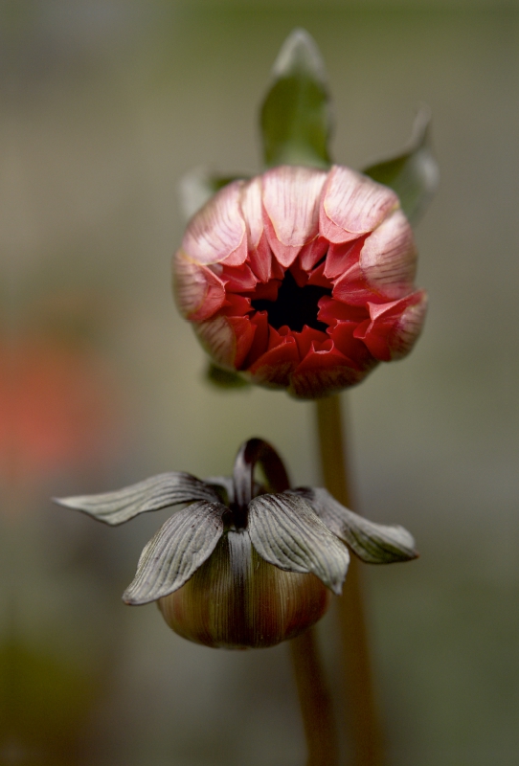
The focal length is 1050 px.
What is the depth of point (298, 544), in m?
0.11
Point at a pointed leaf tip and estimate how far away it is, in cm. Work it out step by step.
Location: (297, 106)
Edges: (295, 164), (300, 29)
Size in pixels = sqrt((300 - 295)^2 + (164 - 29)^2) = 135 px
Physical size: about 1.8 cm
Depth = focal length * physical size / size in pixels = 1050 * 1.8 / 135 = 14.0 cm
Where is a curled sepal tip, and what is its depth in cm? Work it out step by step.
Location: (141, 498)
Edges: (55, 502), (210, 486)
Size in pixels = sqrt((210 - 55)^2 + (502 - 486)^2) = 156 px
Physical size: about 1.7 cm
Depth = focal length * physical size / size in pixels = 1050 * 1.7 / 156 = 11.4 cm
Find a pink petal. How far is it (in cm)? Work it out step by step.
Location: (256, 230)
Edges: (250, 181), (263, 281)
Size in pixels = sqrt((263 - 250)^2 + (281 - 181)^2) = 101 px
Physical size: about 1.1 cm
Depth = focal length * physical size / size in pixels = 1050 * 1.1 / 101 = 11.4 cm
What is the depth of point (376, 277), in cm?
11.4
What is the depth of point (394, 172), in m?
0.14
